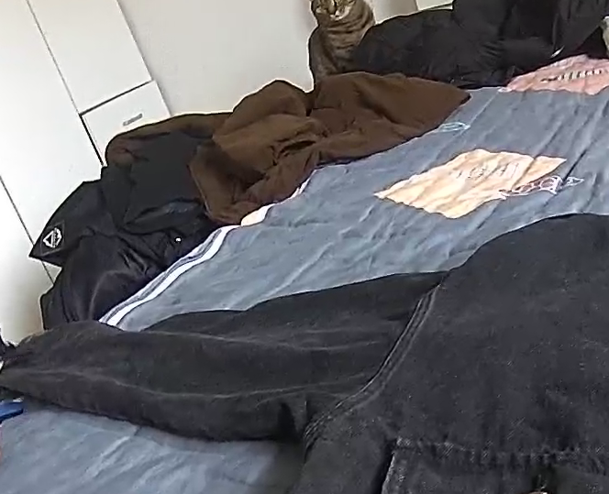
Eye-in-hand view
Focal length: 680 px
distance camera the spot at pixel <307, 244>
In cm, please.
It's 75.1 cm away.
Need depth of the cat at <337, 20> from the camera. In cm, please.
Approximately 156.2 cm.
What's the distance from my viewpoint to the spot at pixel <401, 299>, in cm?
The spot at pixel <401, 299> sits about 49.1 cm away.
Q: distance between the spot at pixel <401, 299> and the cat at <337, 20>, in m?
About 1.216 m apart.
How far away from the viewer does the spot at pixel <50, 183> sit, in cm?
It's about 208.2 cm away.
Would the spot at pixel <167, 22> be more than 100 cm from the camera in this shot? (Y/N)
Y
